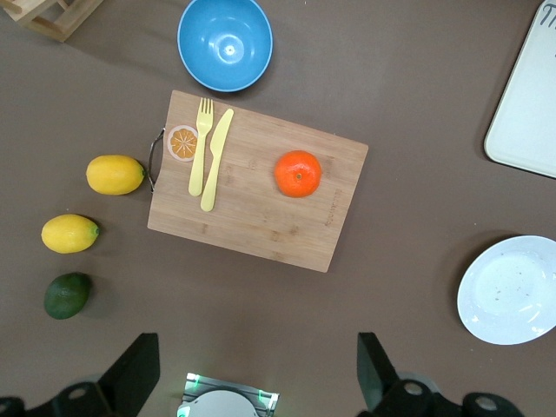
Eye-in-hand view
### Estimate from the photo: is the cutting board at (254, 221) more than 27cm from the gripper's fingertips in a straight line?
yes

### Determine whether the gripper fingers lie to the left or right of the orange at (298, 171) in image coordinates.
left

